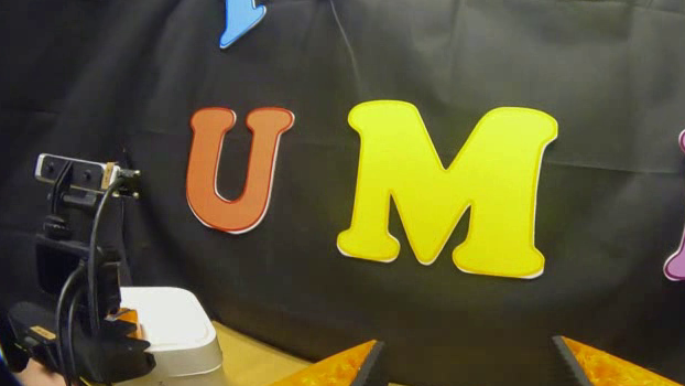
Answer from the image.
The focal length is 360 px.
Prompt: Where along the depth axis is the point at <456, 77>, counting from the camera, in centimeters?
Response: About 55.6 centimeters.

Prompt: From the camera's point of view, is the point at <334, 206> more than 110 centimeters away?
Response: No

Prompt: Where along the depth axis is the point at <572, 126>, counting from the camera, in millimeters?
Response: The camera is 457 millimeters from the point at <572, 126>.

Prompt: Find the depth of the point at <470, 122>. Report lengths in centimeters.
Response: Its depth is about 53.5 centimeters.

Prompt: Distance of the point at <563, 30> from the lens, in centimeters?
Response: Maybe 48.3 centimeters.

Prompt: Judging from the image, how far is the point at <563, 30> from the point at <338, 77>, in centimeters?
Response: Approximately 44.0 centimeters.

